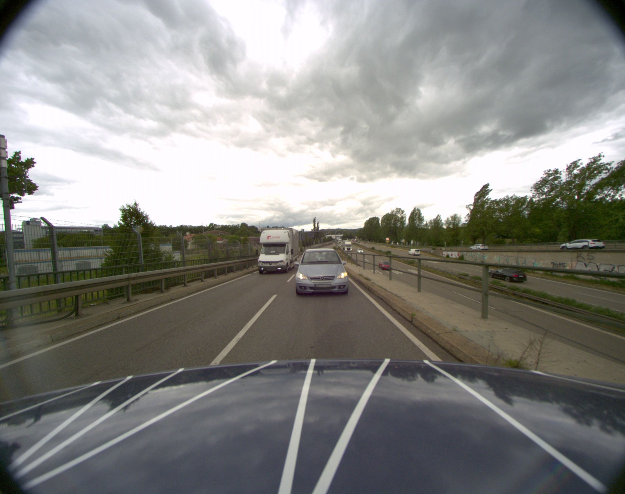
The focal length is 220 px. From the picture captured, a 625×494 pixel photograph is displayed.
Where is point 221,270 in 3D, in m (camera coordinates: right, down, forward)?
(-5.77, 1.29, 13.77)

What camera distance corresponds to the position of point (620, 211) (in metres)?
32.5

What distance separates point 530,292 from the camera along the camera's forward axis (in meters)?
20.5

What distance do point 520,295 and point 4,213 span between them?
103 ft

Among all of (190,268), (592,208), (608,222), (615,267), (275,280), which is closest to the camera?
(190,268)

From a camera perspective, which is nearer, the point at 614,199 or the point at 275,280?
the point at 275,280

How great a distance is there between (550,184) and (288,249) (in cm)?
5807

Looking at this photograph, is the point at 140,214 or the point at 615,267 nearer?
the point at 140,214

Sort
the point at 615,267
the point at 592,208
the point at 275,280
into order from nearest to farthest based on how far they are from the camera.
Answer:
the point at 275,280, the point at 615,267, the point at 592,208

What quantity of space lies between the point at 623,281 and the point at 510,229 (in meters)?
29.0

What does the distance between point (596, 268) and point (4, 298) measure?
153 ft

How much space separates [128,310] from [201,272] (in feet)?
13.1

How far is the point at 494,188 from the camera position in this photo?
214 feet

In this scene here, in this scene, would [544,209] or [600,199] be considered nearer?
[600,199]

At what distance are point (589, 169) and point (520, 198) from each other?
35.3 feet

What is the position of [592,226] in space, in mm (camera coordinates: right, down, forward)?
(51197, -4130, 40301)

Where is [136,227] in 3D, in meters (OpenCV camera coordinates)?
(-8.70, -1.07, 10.77)

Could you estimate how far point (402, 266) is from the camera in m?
44.0

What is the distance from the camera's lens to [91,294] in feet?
16.6

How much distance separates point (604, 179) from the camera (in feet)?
121

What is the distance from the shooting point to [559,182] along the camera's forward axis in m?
44.6

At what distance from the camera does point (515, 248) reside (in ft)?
150

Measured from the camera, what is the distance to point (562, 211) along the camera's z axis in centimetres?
4050
